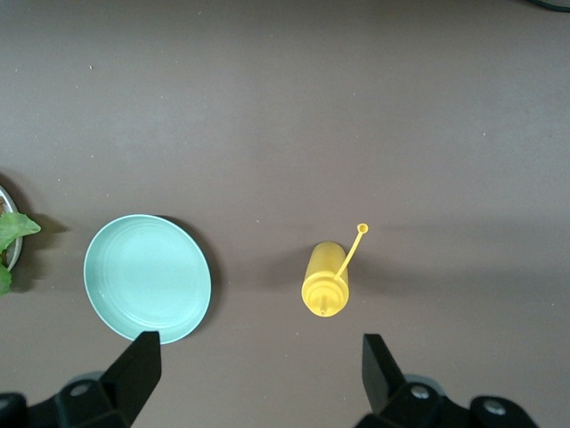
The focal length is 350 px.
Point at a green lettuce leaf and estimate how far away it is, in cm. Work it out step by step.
Pixel: (16, 225)
Edge pixels: (6, 213), (19, 236)
Span in pixels = √((19 - 6)² + (236 - 213)²) = 26 px
Real span ≈ 3.9 cm
Depth = focal length · real span / span in pixels = 350 · 3.9 / 26 = 52.5 cm
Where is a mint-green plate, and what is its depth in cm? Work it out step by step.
Pixel: (145, 269)
Edge pixels: (84, 269), (210, 287)
Span in pixels = √((210 - 84)² + (287 - 269)²) = 127 px
Real span ≈ 19.6 cm
Depth = focal length · real span / span in pixels = 350 · 19.6 / 127 = 54.0 cm
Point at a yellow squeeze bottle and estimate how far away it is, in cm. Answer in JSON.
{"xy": [325, 285], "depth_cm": 34.0}
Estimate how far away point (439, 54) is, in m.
0.43
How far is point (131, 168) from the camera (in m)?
0.51
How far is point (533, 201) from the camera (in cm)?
43.8
